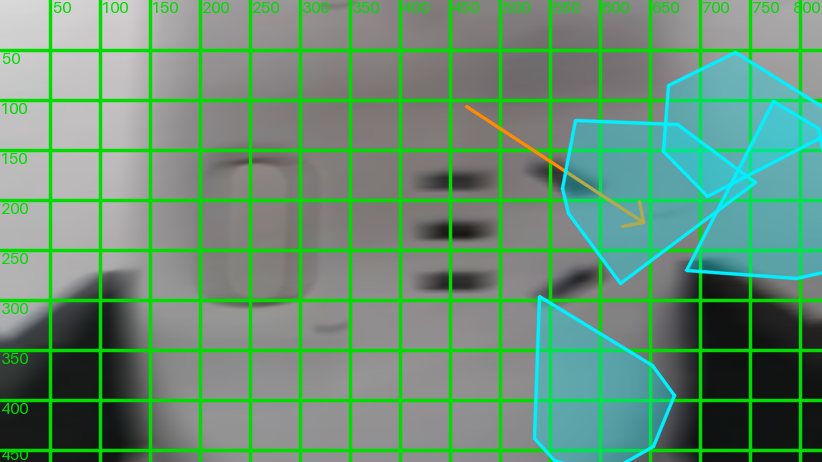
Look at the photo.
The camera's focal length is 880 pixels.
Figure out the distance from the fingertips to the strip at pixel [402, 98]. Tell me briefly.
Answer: The strip at pixel [402, 98] lies roughly 38 mm from the fingertips.
